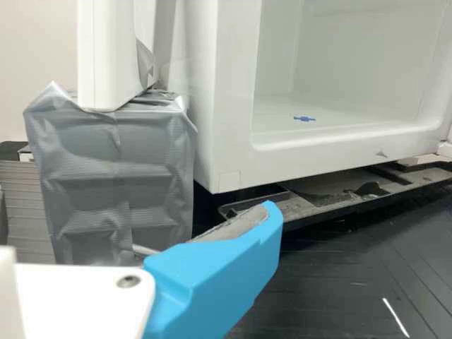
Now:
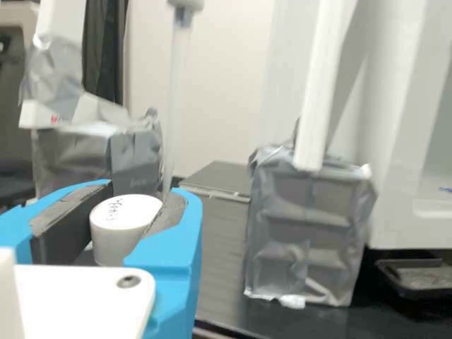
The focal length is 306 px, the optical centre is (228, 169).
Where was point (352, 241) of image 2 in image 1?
[179, 191]
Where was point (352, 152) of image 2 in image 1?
[186, 85]
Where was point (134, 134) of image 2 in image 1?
out of view
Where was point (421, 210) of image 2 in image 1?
[262, 143]
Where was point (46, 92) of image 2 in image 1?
out of view
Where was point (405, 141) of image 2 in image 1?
[228, 64]
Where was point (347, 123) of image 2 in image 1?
[178, 51]
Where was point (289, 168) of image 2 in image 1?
[73, 110]
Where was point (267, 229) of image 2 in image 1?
[66, 196]
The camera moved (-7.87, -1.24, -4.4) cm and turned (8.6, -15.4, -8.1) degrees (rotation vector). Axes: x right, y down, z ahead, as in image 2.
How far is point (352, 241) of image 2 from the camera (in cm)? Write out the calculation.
Match in image 1: (179, 191)
Lens distortion: small
With the camera's turn undone = (179, 191) rotated by (-8.6, 15.4, 8.1) degrees = (256, 236)
Disparity in x = 256 - 352 = -96 px
Pixels from centre = 256 - 228 = 28 px
Depth = (focal length · move right - pixels from centre · move ahead) / disparity = (306 · (-7.87) - 28 · (-4.4)) / (-96) = (-2408.22 - (-123.2)) / (-96) = -2285.02 / (-96) = 23.8 cm
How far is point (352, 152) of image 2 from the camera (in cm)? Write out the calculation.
Match in image 1: (186, 85)
Lens distortion: small
With the camera's turn undone = (186, 85) rotated by (-8.6, 15.4, 8.1) degrees = (277, 134)
Disparity in x = 277 - 352 = -75 px
Pixels from centre = 277 - 228 = 49 px
Depth = (focal length · move right - pixels from centre · move ahead) / disparity = (306 · (-7.87) - 49 · (-4.4)) / (-75) = (-2408.22 - (-215.6)) / (-75) = -2192.62 / (-75) = 29.2 cm
